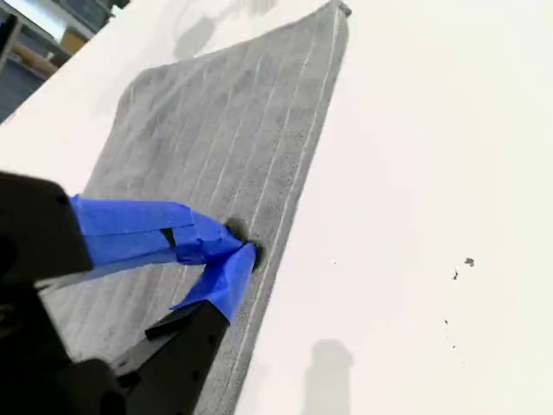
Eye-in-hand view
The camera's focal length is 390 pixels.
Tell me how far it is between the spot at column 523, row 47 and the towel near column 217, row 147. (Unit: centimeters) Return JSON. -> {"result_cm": 21}
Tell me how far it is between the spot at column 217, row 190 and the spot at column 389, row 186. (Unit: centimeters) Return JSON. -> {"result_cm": 13}
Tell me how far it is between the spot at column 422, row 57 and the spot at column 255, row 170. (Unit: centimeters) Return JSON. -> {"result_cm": 13}
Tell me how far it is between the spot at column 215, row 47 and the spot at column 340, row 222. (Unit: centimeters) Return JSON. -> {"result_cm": 24}
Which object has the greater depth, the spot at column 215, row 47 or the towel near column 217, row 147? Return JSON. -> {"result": "spot at column 215, row 47"}
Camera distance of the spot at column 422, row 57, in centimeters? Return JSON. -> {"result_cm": 23}
